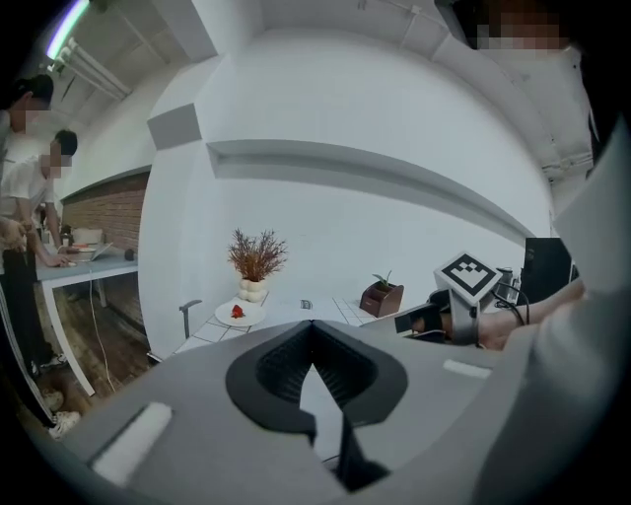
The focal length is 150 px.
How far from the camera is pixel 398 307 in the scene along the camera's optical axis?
0.56m

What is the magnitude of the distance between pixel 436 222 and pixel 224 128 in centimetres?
133.0

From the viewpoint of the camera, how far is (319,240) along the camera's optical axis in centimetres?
76.6

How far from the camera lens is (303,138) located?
58.4cm

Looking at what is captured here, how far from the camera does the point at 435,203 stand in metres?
0.76

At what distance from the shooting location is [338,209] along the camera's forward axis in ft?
2.48

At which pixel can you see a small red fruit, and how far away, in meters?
[236, 312], 0.380 meters

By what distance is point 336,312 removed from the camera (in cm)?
53.0

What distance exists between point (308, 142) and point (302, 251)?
20.81 inches

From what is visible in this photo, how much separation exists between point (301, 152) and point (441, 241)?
0.99 metres

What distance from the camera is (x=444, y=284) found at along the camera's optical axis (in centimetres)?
13.0

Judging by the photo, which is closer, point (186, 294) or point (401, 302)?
point (186, 294)

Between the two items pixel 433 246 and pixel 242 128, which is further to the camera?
pixel 433 246

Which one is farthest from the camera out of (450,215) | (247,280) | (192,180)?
(450,215)

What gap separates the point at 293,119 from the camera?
57.6 centimetres

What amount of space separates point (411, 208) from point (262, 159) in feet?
2.95

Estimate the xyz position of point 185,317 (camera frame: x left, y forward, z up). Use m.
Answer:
(0.522, 0.463, -0.273)

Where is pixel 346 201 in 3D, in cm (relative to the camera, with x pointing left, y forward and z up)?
(-17.2, 75.6, 25.8)
